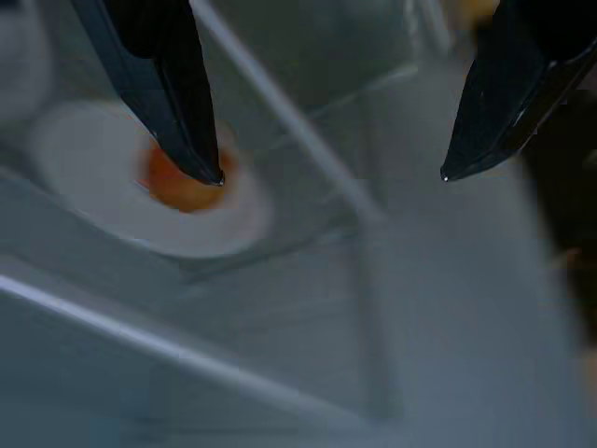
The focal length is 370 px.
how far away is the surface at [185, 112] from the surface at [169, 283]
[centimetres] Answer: 39.9
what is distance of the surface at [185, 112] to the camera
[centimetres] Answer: 7.8
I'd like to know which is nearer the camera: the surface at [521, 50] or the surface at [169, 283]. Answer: surface at [521, 50]
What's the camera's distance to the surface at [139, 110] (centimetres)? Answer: 7.6
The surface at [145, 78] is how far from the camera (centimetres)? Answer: 6.9
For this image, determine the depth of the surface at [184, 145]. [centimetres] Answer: 8.5
